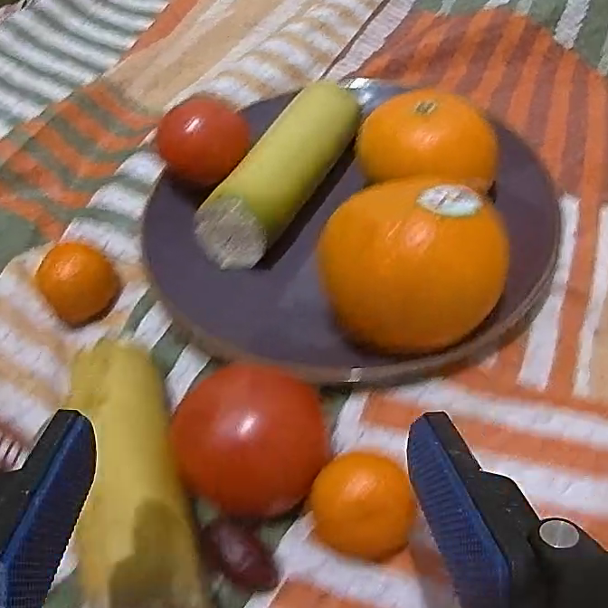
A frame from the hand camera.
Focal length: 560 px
Locate the red tomato seen at (251,442) first; is the small orange seen at (362,499) on its left or right side in the image?
Right.
Picture-wise, does getting the dark purple plate seen at (271,311) to the small orange seen at (362,499) require moving it down or up?
Down.
If the dark purple plate seen at (271,311) stays put, does the red tomato seen at (251,442) need a nudge closer to the camera or farther from the camera to meet it?
Farther.
Is the red tomato seen at (251,442) less than 10cm wide from edge to edge?
Yes.
can you tell me if the dark purple plate seen at (271,311) is down or up from the red tomato seen at (251,442) in the picture?
Up.
Quick one: is the dark purple plate seen at (271,311) farther from the lens than the small orange seen at (362,499), or closer?
Farther.
